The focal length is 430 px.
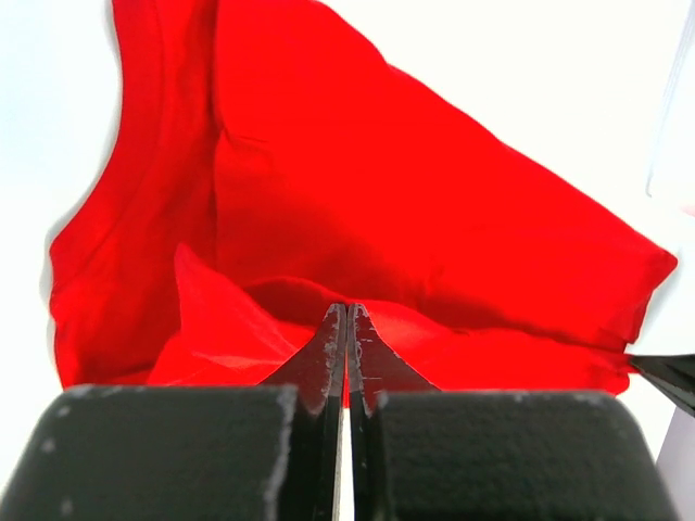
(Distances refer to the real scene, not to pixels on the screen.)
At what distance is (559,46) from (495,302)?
0.228 meters

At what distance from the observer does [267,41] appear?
0.785ft

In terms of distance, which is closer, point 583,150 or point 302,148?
point 302,148

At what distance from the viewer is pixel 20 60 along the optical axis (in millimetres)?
197

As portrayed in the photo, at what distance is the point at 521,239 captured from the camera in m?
0.385

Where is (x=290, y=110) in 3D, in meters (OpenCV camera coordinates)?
(-0.037, -0.087, 0.255)

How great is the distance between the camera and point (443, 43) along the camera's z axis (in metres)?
0.306

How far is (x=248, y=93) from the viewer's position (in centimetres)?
24.1

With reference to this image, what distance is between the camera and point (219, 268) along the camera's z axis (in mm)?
260

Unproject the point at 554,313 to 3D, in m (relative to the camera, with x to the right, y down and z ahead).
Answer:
(0.212, 0.059, 0.442)

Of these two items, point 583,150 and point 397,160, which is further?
point 583,150

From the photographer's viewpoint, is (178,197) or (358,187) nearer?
(178,197)

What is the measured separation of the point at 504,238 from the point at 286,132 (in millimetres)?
218

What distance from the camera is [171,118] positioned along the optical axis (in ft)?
0.742

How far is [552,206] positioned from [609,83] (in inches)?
5.36

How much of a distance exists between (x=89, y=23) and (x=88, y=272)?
12.3cm

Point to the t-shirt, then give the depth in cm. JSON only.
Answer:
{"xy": [413, 206], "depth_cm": 31.8}

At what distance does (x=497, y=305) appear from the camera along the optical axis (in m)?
0.393
